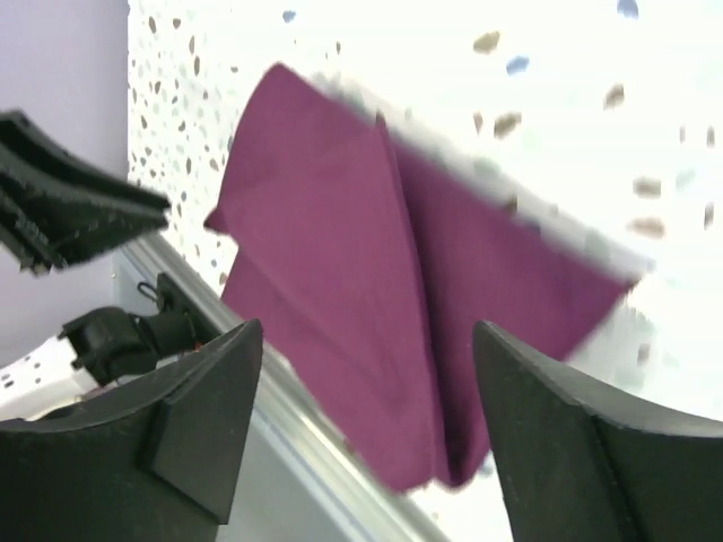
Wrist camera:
1. Estimate depth: the surface at (x=464, y=23). A rough figure will do.
0.28 meters
2. the depth at the surface at (x=440, y=52)? A rough figure will do.
0.29 meters
3. Depth estimate for the surface at (x=356, y=477), please. A rough figure will do.
0.46 meters
4. Is the surface at (x=83, y=302) at a shallower depth than the surface at (x=388, y=188)?
No
5. Checking: how far is the surface at (x=148, y=101) from my camera right now? A rough figure will do.
0.58 meters
6. does the surface at (x=460, y=223) sit further than 0.6 meters away from the lens
No
